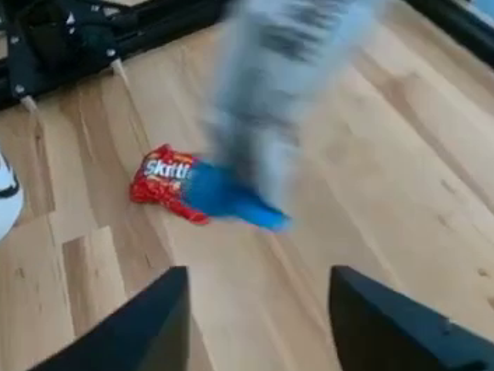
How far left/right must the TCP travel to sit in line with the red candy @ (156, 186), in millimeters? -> Approximately 67 millimeters left.
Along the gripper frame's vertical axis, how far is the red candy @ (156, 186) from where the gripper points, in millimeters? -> It's 63 millimeters down in the gripper's frame.
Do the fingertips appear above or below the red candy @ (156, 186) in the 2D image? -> The fingertips appear below the red candy @ (156, 186) in the 2D image.
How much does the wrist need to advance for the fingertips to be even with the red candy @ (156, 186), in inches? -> Close to 10.6 inches.
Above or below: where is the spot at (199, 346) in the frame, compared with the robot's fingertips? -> In the frame, the spot at (199, 346) is below the robot's fingertips.
